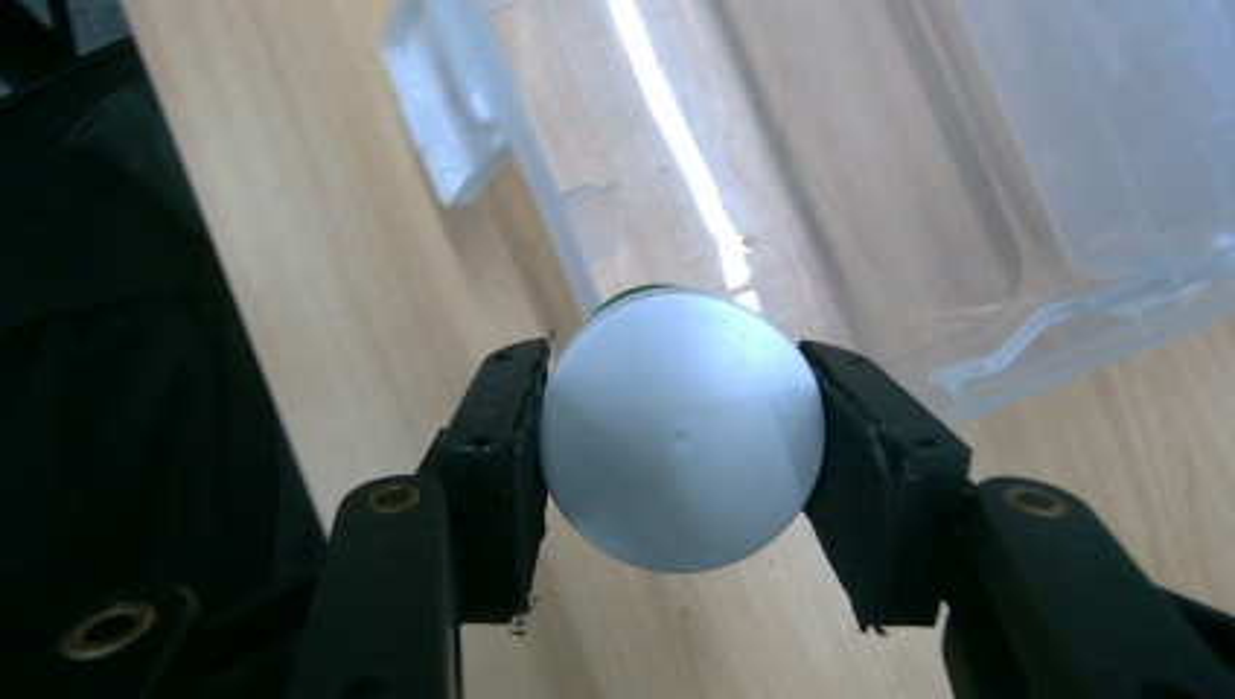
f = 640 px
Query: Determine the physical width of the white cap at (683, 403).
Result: About 39 mm
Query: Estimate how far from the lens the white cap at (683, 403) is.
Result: About 84 mm
